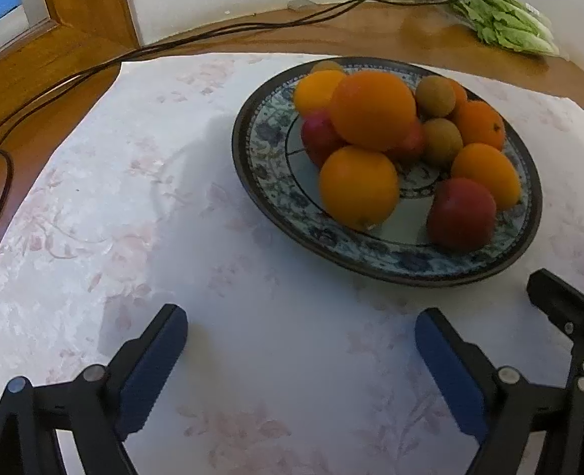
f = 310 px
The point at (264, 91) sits 175 millimeters from the camera.
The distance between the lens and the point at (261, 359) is 110 millimeters.
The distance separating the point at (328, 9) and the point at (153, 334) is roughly 415 millimeters.
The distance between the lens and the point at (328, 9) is 325 millimeters.
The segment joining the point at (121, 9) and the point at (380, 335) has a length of 422 millimeters.
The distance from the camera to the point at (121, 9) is 257 millimeters.
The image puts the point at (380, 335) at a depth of 114 millimeters.
